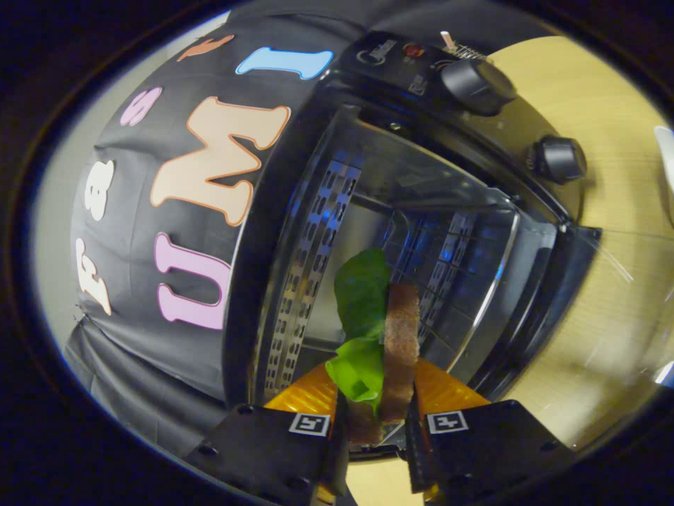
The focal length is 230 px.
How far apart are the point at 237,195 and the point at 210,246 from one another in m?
0.162

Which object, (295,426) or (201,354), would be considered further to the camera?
(201,354)

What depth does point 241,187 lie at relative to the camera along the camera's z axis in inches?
20.08

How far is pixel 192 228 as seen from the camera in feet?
1.686

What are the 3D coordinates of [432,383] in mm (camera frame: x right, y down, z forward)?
(42, 72, 86)

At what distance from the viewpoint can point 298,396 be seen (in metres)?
0.083

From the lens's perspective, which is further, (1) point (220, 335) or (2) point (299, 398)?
(1) point (220, 335)

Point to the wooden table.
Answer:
(625, 308)

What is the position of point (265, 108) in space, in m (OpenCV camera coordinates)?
(-0.207, -0.427, 0.463)

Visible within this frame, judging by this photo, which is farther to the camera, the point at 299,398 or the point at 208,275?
the point at 208,275

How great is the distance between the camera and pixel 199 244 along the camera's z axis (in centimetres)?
52.6

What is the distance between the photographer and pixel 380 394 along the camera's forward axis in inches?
3.29

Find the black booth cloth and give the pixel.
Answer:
(169,211)

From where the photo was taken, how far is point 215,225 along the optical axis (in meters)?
0.522

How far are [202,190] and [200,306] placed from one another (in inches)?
14.17

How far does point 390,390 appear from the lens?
0.270ft

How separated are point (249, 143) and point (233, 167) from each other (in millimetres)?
80

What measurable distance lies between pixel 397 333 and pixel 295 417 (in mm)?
66

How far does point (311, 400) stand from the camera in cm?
8.0

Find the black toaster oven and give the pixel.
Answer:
(415, 211)

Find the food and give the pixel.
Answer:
(380, 330)
